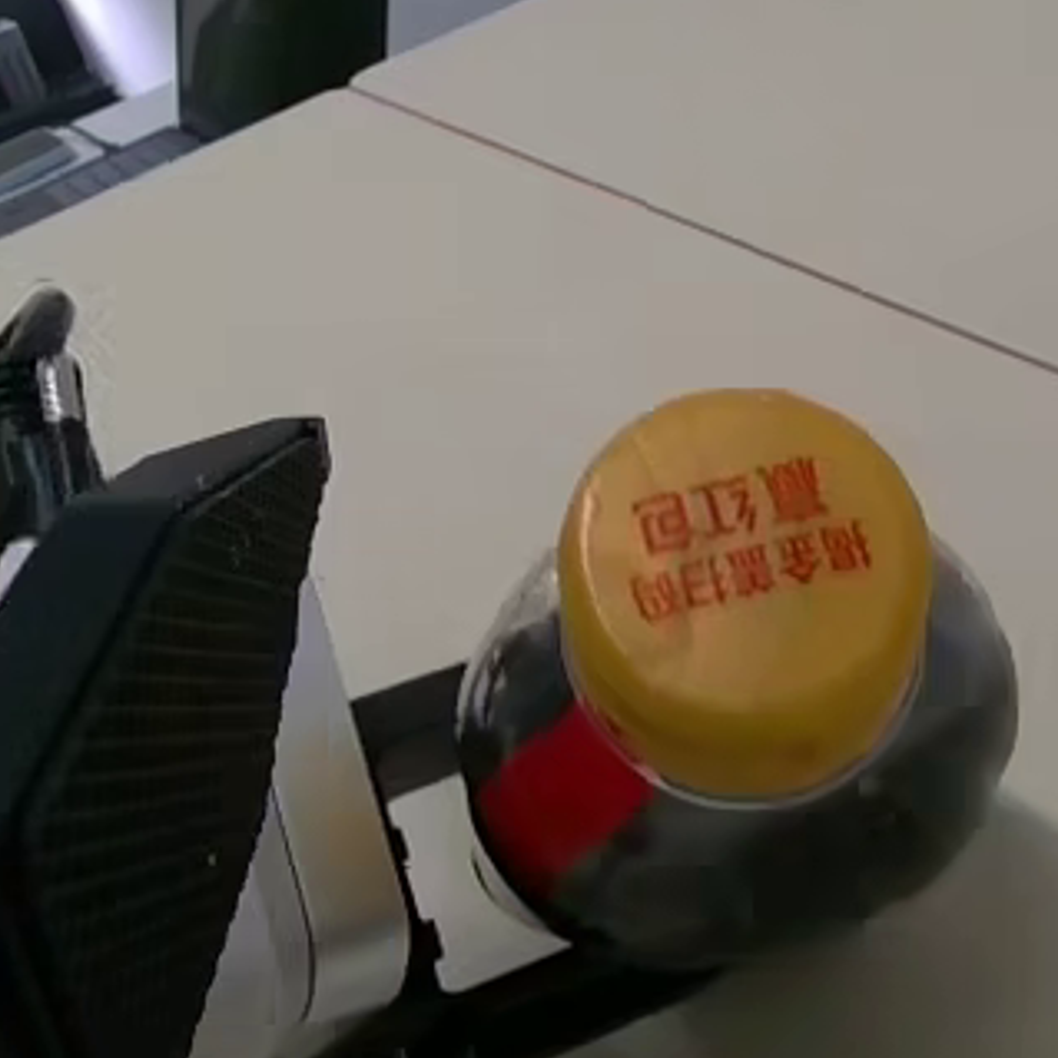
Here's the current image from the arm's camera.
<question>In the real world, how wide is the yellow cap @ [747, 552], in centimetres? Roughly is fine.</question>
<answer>Roughly 3 centimetres</answer>
